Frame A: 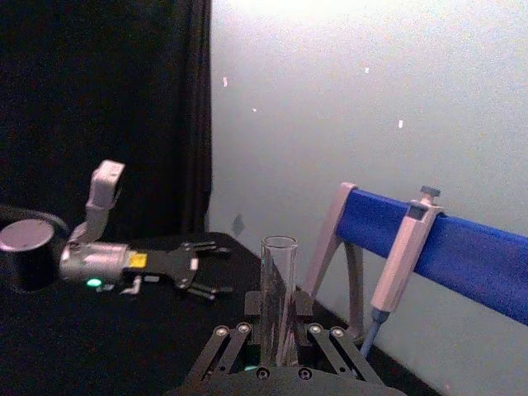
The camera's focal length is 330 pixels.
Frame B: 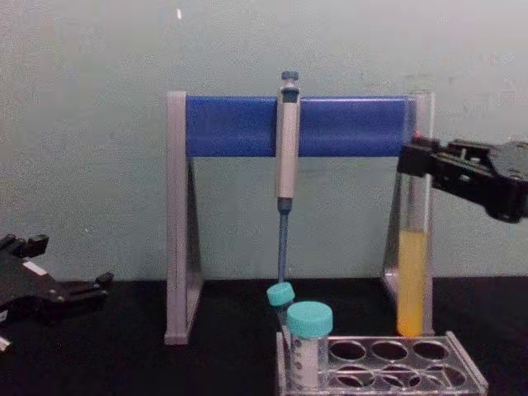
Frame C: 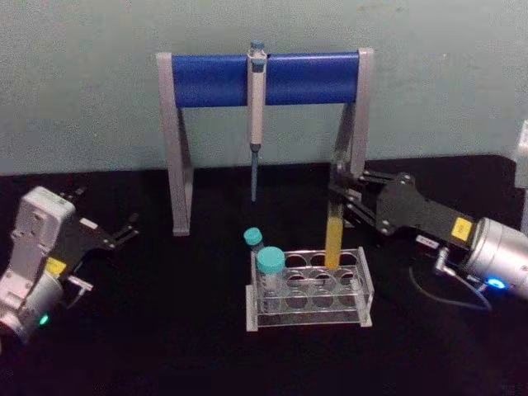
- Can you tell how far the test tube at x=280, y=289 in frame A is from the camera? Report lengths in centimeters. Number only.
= 14.3
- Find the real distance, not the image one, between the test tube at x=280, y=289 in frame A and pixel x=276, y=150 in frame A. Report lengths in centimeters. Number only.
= 64.4
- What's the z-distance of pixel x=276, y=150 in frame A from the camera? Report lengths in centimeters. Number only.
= 76.7
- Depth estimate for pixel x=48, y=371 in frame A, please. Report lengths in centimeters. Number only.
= 42.6
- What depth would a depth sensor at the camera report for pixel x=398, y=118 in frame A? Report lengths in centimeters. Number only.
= 49.3
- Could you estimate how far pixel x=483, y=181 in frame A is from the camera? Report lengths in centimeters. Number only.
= 39.7
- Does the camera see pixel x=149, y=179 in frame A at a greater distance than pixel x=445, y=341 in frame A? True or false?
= True.
